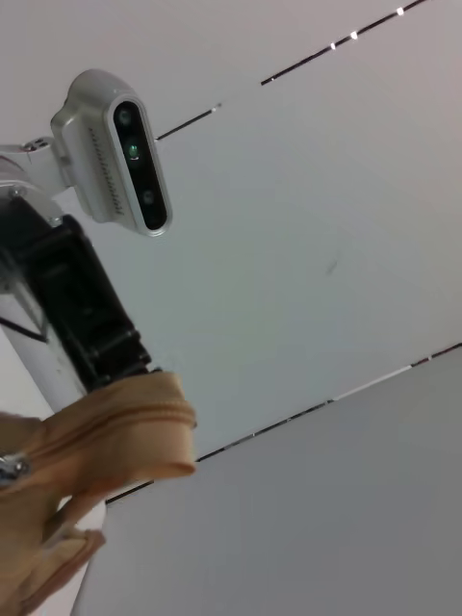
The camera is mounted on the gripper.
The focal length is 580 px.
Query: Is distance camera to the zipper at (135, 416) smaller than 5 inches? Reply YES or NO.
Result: NO
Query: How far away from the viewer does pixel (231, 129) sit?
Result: 28.4 inches
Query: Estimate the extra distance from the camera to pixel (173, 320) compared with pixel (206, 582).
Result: 7.1 inches
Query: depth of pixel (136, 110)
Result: 14.5 inches
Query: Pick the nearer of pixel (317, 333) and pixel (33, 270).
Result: Pixel (33, 270)
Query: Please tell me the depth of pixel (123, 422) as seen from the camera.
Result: 8.5 inches
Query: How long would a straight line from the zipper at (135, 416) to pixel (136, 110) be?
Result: 8.9 inches
